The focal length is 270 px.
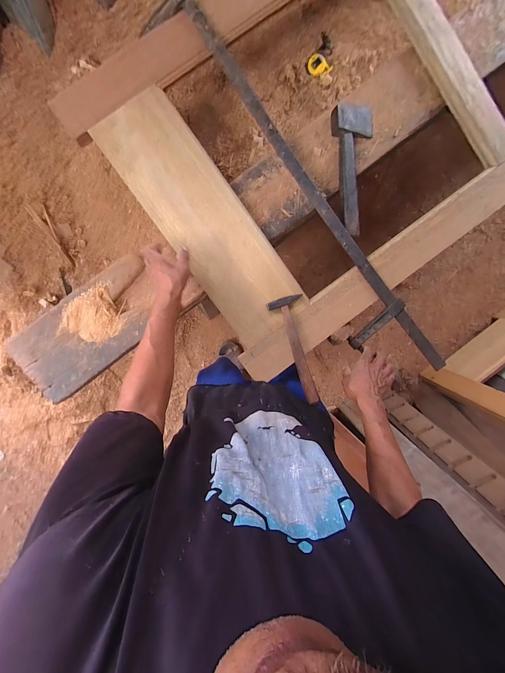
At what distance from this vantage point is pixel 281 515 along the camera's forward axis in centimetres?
26.4

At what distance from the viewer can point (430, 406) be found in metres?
1.385

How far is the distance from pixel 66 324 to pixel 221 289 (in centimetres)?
37.8

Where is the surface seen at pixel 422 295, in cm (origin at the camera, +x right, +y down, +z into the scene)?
(88.9, -21.3, 140.0)

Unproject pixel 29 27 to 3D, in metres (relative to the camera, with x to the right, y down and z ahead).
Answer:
(-0.585, -0.809, 0.703)

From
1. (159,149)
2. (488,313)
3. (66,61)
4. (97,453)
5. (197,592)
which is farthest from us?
(488,313)

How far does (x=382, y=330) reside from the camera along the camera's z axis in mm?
1387

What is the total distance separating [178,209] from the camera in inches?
25.06

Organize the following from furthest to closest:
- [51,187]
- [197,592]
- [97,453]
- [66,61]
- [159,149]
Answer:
[51,187] → [66,61] → [159,149] → [97,453] → [197,592]

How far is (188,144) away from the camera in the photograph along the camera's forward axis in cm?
62.8

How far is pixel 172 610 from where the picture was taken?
16.8cm

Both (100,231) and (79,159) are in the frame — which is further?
(100,231)

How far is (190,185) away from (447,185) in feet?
3.878

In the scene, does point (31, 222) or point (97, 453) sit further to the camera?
point (31, 222)

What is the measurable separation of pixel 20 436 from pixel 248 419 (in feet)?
4.942

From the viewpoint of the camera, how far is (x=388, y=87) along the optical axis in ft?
2.276

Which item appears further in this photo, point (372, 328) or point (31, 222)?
point (31, 222)

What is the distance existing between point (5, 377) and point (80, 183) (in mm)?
955

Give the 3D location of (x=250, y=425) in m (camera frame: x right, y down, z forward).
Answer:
(-0.003, 0.147, 0.441)

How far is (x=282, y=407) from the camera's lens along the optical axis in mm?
534

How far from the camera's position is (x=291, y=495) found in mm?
297

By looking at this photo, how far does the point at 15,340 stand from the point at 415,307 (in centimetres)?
162.7

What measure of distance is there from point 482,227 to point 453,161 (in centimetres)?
41.0
